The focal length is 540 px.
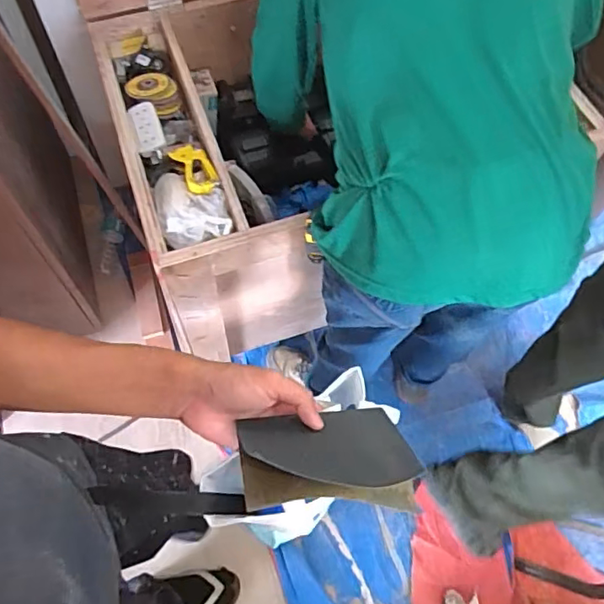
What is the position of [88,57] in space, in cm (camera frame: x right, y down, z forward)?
(-51.5, -59.0, 124.5)

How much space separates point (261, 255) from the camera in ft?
3.296

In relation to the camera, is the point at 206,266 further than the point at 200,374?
Yes

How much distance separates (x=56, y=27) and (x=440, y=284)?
1.106 meters

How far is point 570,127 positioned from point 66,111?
1227mm

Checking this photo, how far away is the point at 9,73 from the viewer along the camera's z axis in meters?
1.221

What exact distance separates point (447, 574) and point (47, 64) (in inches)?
63.25

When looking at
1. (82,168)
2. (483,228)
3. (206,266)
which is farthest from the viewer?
(82,168)

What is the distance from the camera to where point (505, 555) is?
1355 mm

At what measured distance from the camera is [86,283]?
66.32 inches

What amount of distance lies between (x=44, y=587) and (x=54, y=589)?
0.043ft

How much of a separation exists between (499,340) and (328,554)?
0.768 metres

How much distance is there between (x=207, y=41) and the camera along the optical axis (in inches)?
51.30

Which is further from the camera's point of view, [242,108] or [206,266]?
[242,108]

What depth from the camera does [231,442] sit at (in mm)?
509

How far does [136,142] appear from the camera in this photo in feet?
3.492

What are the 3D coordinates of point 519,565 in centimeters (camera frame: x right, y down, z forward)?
(50.7, 61.5, 137.2)

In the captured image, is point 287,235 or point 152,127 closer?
point 287,235

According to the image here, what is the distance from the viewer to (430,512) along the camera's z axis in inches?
55.20

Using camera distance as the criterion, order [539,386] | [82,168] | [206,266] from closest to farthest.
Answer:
[206,266] < [539,386] < [82,168]

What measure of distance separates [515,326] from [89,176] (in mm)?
1312

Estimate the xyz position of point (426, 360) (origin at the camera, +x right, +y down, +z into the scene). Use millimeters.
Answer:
(297, 137, 1350)

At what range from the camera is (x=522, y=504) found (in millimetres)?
1192
